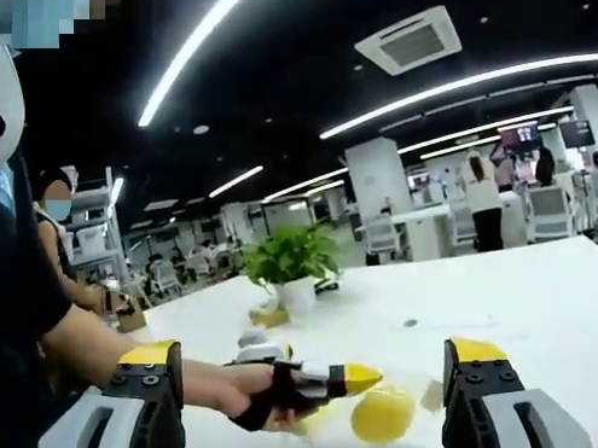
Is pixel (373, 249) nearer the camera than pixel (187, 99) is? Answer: no
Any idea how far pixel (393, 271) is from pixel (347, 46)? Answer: 2.39 m
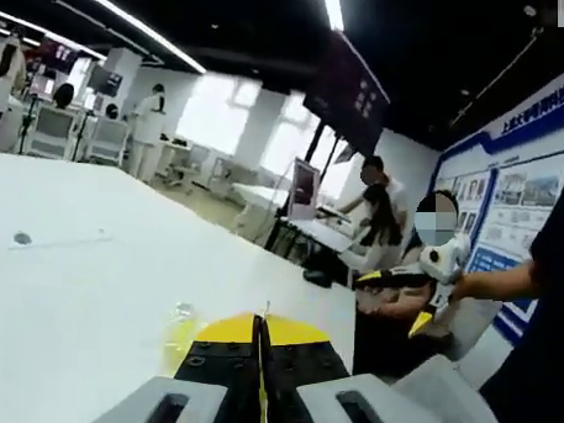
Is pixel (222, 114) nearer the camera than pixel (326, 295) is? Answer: no
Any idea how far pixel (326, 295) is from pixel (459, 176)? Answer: 3.18 m
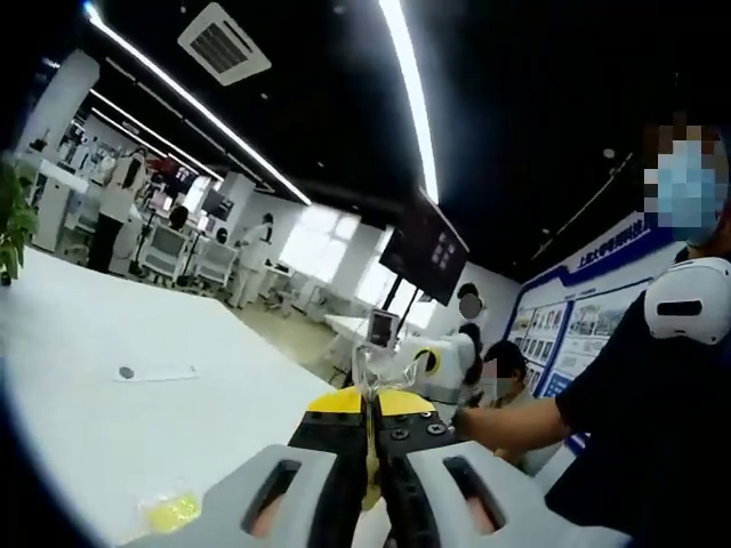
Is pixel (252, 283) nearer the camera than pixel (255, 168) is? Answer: yes
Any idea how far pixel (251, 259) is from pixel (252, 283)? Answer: 0.50 m
